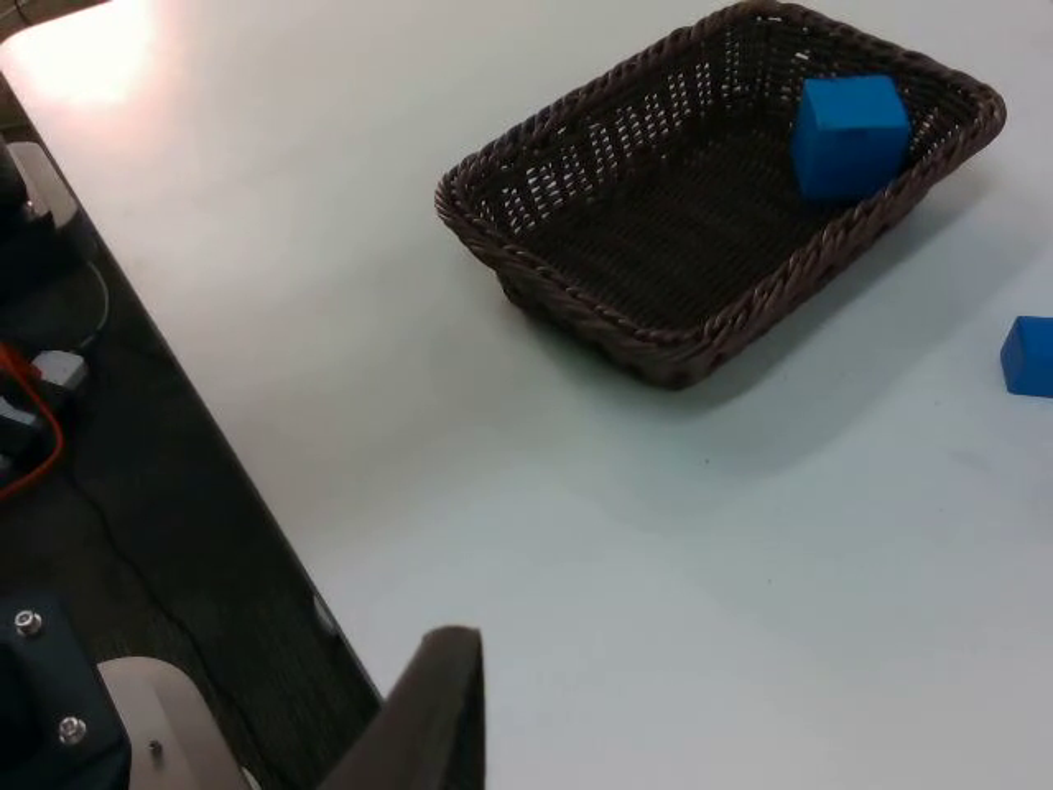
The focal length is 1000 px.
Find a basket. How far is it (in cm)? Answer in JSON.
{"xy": [558, 311], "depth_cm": 48.7}
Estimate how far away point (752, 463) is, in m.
0.491
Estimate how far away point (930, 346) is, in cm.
53.7
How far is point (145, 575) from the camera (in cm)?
144.2
